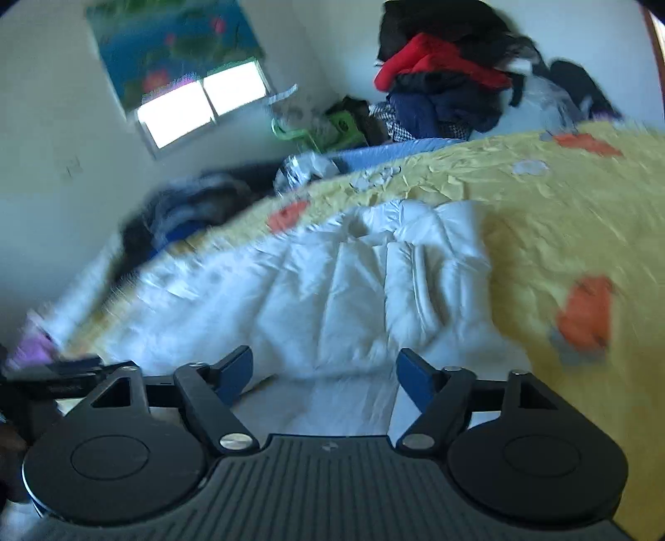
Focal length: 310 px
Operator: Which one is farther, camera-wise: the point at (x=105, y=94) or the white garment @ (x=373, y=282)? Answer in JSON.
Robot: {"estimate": "point at (x=105, y=94)"}
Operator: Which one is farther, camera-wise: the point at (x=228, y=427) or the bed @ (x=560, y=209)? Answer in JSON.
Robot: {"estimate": "bed @ (x=560, y=209)"}
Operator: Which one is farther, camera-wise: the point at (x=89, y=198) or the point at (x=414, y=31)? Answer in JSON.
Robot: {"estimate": "point at (x=89, y=198)"}
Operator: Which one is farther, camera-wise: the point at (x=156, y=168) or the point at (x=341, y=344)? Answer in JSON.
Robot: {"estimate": "point at (x=156, y=168)"}
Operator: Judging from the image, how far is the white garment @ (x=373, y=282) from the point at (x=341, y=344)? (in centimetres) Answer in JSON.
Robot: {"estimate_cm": 5.8}
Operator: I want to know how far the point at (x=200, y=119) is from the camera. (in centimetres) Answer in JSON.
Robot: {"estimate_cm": 201.3}
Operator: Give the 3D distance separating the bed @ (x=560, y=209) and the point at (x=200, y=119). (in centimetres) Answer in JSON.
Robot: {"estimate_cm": 245.4}
